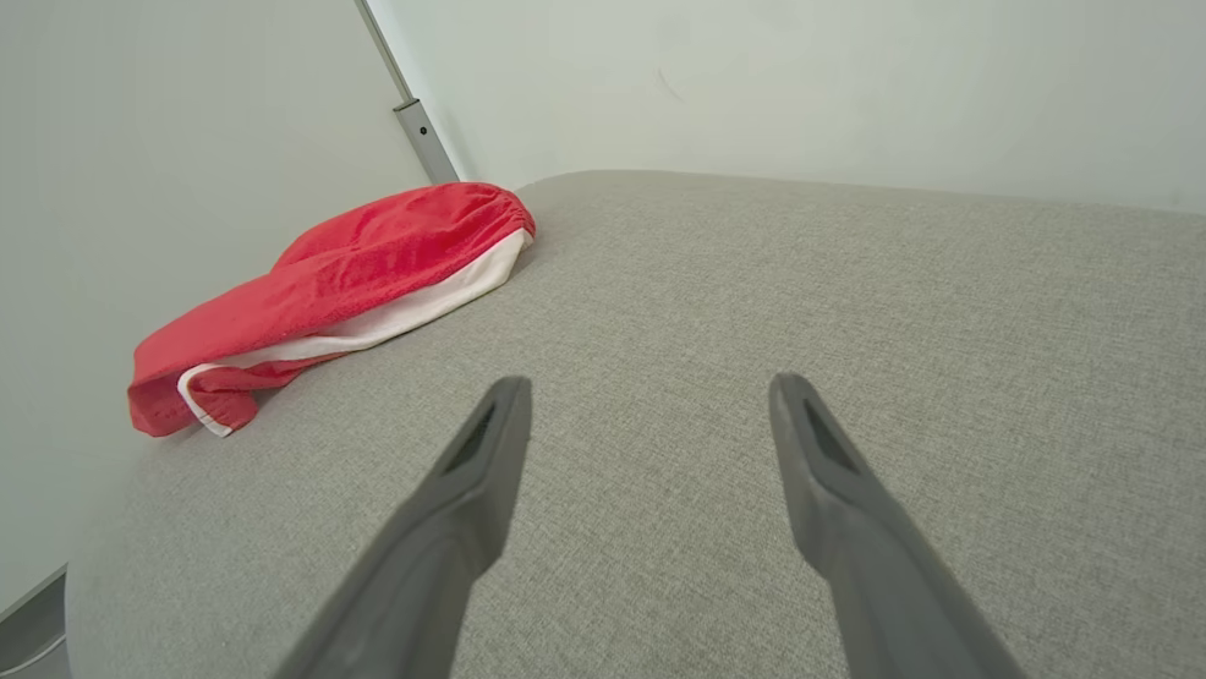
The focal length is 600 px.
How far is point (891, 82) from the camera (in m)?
0.47
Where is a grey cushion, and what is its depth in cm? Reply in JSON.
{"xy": [1135, 387], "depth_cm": 18.9}
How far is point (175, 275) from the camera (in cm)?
74.3
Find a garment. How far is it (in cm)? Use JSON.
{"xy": [384, 267], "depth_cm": 36.1}
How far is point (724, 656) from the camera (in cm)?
16.1
